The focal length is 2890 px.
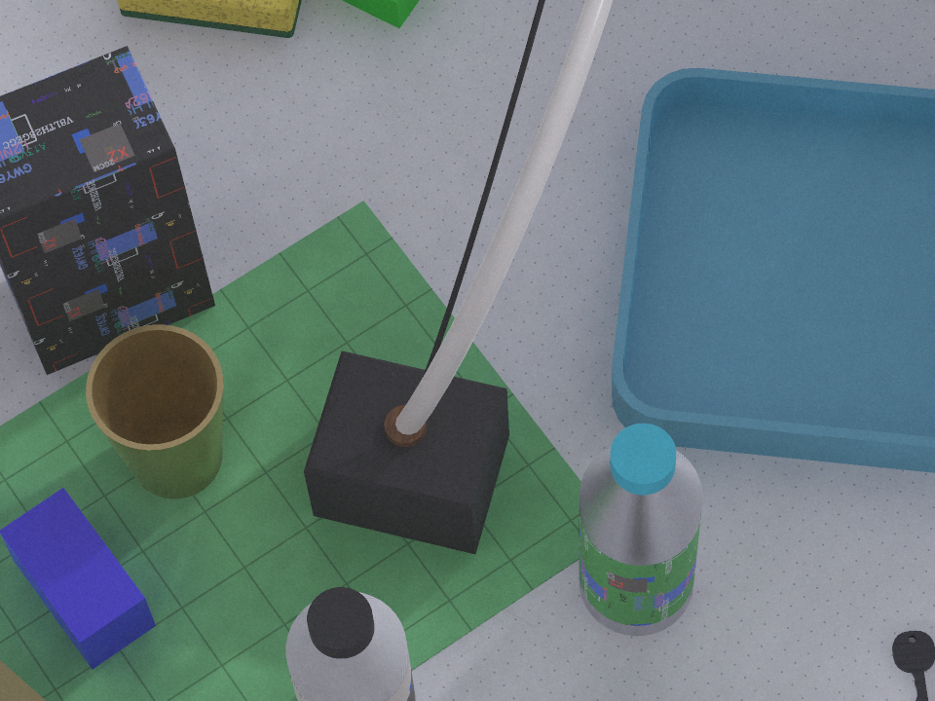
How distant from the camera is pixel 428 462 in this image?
4.662ft

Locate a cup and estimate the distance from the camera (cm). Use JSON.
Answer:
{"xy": [160, 407], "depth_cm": 149.0}

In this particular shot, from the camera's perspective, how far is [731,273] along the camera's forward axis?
5.014 feet

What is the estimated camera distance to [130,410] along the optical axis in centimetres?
147.4

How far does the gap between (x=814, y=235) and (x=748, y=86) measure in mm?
88

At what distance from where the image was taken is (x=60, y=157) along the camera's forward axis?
1.377 meters

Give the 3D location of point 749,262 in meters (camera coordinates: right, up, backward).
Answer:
(0.149, 0.047, -1.530)

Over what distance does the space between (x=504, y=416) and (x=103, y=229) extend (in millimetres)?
220

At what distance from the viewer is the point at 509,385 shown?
1508 mm

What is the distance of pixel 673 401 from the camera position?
4.914ft

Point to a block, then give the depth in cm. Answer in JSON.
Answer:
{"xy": [78, 578], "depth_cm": 142.5}

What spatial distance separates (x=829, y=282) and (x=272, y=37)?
1.111ft

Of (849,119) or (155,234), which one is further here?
(849,119)

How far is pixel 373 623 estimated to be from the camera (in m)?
1.316

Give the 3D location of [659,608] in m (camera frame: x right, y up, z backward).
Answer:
(0.094, -0.127, -1.415)

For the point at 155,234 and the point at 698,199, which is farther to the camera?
the point at 698,199

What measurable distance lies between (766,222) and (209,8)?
327 mm

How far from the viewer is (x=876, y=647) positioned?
4.725ft
